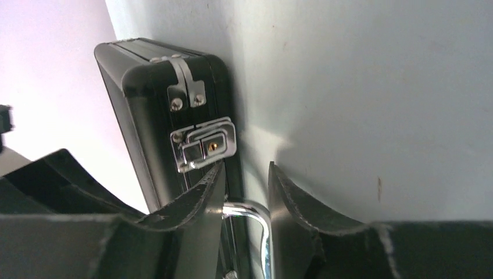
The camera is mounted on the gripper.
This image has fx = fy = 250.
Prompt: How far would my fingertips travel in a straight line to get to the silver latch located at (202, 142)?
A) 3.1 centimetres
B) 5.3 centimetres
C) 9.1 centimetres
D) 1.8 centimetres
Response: A

